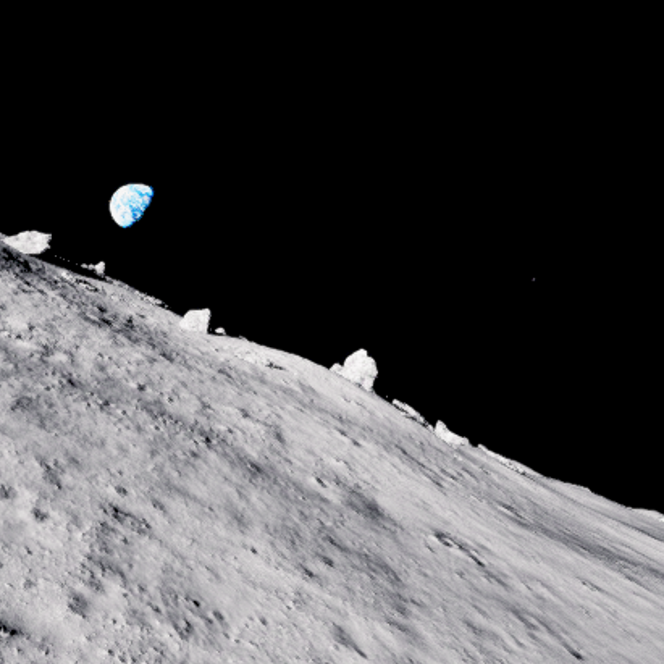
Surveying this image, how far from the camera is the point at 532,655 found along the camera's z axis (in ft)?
34.8

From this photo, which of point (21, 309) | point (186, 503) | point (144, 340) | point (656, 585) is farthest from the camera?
point (144, 340)

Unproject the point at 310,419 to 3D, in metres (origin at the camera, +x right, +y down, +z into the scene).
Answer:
(-1.13, 5.03, 28.15)

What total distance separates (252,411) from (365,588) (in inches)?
559

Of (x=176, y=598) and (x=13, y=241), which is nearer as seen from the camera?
(x=176, y=598)

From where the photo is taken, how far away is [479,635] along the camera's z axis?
10644 millimetres

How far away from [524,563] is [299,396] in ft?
63.0

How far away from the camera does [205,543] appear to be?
1054 centimetres

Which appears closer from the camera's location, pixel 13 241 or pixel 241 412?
pixel 241 412

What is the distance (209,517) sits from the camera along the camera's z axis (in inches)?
465

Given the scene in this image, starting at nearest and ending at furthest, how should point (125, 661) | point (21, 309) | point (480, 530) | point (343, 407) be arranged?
1. point (125, 661)
2. point (480, 530)
3. point (21, 309)
4. point (343, 407)

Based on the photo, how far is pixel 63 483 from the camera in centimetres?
1093

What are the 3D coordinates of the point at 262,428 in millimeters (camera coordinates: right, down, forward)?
(-2945, 4308, 21809)

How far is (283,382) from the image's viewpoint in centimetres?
3608

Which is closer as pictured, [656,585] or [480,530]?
[480,530]

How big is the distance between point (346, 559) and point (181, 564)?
4379 mm

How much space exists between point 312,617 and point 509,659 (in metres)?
4.54

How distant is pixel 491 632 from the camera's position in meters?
11.0

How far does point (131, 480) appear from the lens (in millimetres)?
12302

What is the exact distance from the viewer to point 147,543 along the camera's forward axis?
9.75 metres

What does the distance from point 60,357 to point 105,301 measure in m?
25.2

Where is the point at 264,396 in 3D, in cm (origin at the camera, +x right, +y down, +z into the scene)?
(-384, 393, 2942)

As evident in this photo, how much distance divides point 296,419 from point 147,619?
62.7ft
